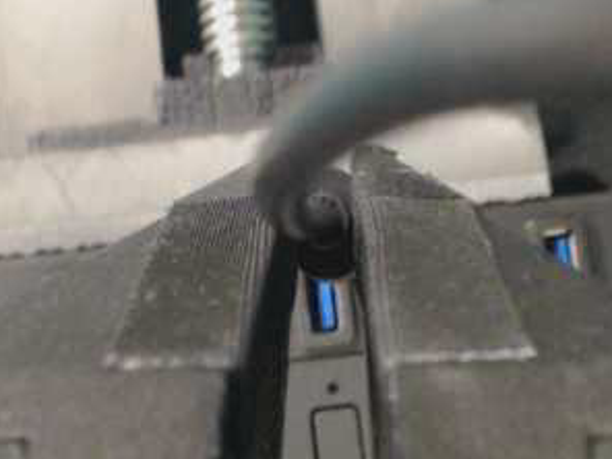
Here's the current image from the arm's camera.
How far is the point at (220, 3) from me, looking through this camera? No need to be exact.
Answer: ~24 centimeters.
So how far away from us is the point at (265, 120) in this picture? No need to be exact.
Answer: ~23 centimeters.
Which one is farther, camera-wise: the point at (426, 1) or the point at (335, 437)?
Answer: The point at (426, 1).
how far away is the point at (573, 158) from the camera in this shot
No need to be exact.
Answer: ~28 centimeters.
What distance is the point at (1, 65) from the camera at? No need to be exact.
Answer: ~26 centimeters.
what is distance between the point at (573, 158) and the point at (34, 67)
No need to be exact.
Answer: ~11 centimeters.
